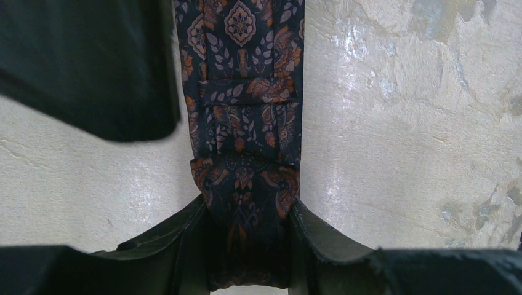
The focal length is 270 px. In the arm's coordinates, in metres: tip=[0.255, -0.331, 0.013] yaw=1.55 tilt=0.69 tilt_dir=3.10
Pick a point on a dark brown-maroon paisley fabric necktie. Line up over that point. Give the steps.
Dark brown-maroon paisley fabric necktie: pixel (240, 36)
Where the gripper would land: (251, 192)
Error right in the picture ≈ -0.006 m
Error up in the picture ≈ 0.082 m
Picture right, in the arm's axes = (cos(yaw), sin(yaw)) = (cos(1.55), sin(1.55)) = (0.021, 1.000)
Picture up, in the arm's axes = (-sin(yaw), cos(yaw)) = (-1.000, 0.021)
Move = error right × picture right + error up × picture up = -0.006 × (0.021, 1.000) + 0.082 × (-1.000, 0.021) = (-0.082, -0.004) m
Goal = tip + move = (0.255, -0.331) + (-0.082, -0.004) = (0.173, -0.335) m
Length of the move = √((-0.082)² + (-0.004)²) = 0.082 m
Lined up to begin with (within 0.02 m)? 0.082 ≥ 0.02, so no
